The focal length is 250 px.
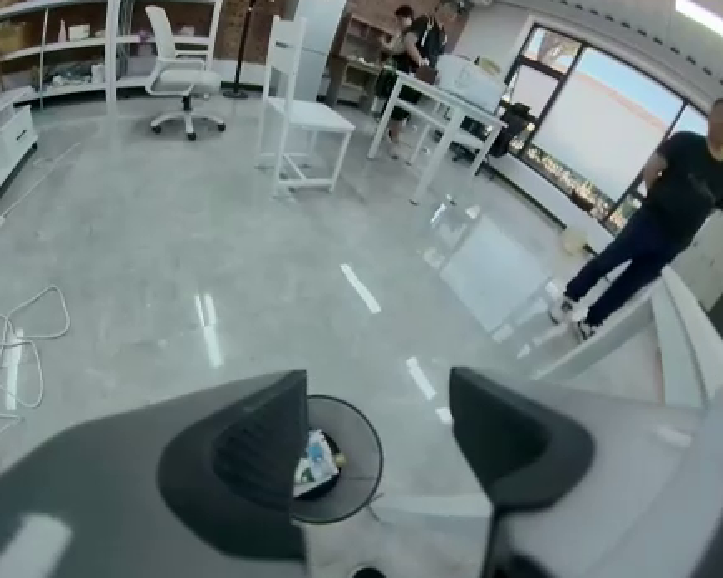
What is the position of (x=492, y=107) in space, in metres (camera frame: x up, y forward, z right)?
(1.312, 1.392, 0.964)

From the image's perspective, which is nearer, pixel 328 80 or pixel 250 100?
pixel 250 100

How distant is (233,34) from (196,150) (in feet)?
6.647

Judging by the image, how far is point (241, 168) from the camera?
134.2cm

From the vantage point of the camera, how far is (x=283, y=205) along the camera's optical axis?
124.6 cm

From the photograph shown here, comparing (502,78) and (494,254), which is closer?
(494,254)

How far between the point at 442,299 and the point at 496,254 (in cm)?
80.1

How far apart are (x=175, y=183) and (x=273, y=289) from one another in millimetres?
853

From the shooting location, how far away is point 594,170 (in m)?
2.423

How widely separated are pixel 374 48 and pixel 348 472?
4279 mm

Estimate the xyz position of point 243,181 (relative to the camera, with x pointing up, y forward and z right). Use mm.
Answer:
(585, 1264, -677)

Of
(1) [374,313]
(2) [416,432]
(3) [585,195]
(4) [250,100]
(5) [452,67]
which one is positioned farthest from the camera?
(3) [585,195]

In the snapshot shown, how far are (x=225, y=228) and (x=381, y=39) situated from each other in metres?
3.564

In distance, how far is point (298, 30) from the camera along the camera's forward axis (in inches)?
26.19

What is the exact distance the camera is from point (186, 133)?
131.2 centimetres

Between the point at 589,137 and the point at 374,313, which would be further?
the point at 589,137

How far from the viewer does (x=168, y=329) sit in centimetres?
69.9

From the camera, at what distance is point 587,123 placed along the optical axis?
7.299 feet

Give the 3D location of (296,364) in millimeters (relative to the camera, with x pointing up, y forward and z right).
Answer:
(-241, 783, -203)

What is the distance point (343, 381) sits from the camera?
0.796 meters

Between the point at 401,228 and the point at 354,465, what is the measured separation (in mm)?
1250

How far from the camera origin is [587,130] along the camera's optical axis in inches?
89.14

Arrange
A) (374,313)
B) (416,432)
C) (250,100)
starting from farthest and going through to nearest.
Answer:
(250,100) → (374,313) → (416,432)
